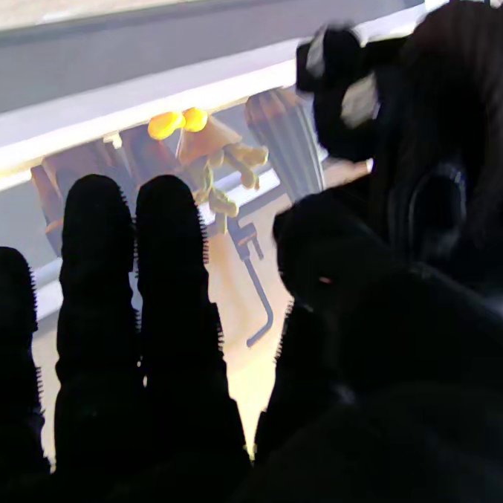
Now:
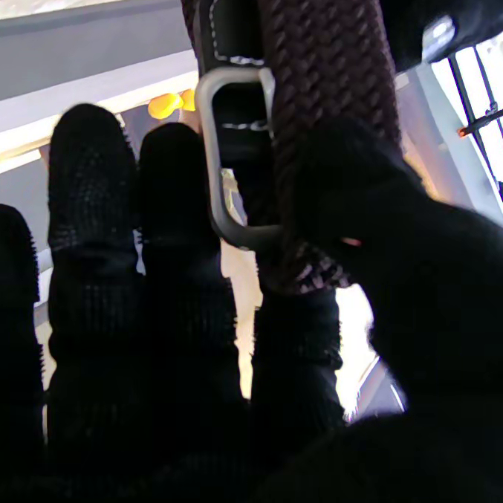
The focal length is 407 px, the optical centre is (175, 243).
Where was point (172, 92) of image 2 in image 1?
[175, 110]
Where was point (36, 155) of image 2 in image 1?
[28, 176]
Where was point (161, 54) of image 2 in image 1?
[166, 68]
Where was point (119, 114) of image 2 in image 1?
[117, 132]
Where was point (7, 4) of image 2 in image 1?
[6, 16]
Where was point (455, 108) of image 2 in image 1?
hidden
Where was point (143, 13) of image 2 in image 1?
[151, 23]
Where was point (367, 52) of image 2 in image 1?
moved
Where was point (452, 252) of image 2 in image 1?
on the gripper
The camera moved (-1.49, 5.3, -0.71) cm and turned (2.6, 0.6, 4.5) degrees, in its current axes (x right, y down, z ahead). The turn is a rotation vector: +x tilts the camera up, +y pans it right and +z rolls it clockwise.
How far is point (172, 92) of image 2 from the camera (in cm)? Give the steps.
Same point in image 1: (175, 110)
Lens distortion: small
Without the rotation = (175, 110) rotated by (-2.6, -0.6, -4.5) degrees = (161, 131)
Disparity in y = 131 - 92 = 39 px
Pixels from centre = 131 - 243 = -112 px
Depth = (focal length * move down - pixels from centre * move ahead) / disparity = (407 * 5.3 - (-112) * (-0.71)) / 39 = (2157.1 - 79.52) / 39 = 2077.58 / 39 = 53.3 cm
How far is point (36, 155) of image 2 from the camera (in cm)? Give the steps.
Same point in image 1: (28, 176)
Lens distortion: small
Without the rotation = (28, 176) rotated by (-2.6, -0.6, -4.5) degrees = (20, 206)
Disparity in y = 206 - 155 = 51 px
Pixels from centre = 206 - 243 = -37 px
Depth = (focal length * move down - pixels from centre * move ahead) / disparity = (407 * 5.3 - (-37) * (-0.71)) / 51 = (2157.1 - 26.27) / 51 = 2130.83 / 51 = 41.8 cm
